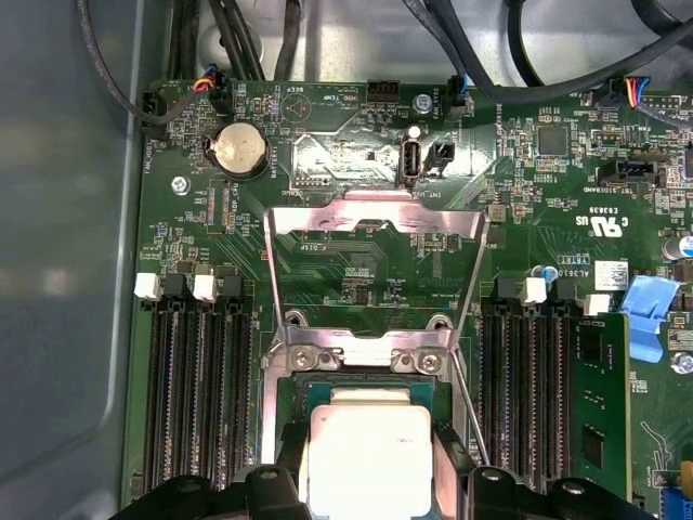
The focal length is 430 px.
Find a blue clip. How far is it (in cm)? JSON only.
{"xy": [645, 303], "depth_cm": 15.8}
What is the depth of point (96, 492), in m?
0.149
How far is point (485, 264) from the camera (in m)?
0.165
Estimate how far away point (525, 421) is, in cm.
15.7
